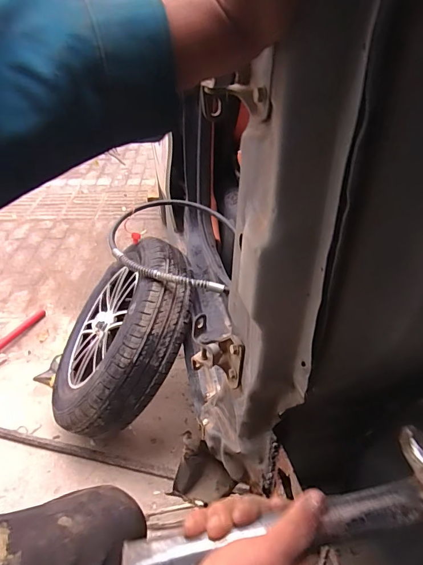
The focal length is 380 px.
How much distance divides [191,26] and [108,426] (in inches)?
30.84

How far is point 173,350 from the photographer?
2.716 feet

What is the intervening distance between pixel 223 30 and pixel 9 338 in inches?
56.20

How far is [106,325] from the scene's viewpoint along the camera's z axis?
1.00 metres

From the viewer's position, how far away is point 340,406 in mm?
528

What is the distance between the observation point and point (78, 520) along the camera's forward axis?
500 mm

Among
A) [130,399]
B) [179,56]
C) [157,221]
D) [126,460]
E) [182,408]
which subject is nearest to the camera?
[179,56]

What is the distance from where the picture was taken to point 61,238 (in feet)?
6.57

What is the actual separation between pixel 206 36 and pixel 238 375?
0.41 meters

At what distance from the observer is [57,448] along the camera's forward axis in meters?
0.97

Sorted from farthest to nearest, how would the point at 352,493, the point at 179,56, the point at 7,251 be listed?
1. the point at 7,251
2. the point at 352,493
3. the point at 179,56

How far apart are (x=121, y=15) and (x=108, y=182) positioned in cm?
244.1

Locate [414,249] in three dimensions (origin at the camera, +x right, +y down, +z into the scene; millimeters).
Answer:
(175, -29, 329)

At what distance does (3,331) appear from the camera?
4.711 ft

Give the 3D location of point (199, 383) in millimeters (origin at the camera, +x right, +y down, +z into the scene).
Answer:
(-23, 195, 741)

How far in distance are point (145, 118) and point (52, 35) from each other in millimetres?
71

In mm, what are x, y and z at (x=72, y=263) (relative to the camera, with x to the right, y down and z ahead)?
(-657, -90, 1803)

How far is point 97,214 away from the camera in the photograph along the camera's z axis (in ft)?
7.21

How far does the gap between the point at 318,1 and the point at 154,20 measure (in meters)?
0.11

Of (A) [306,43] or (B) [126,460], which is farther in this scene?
(B) [126,460]

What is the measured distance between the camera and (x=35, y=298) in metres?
1.60

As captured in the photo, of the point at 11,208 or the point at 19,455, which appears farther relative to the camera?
the point at 11,208

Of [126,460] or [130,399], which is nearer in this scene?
[130,399]
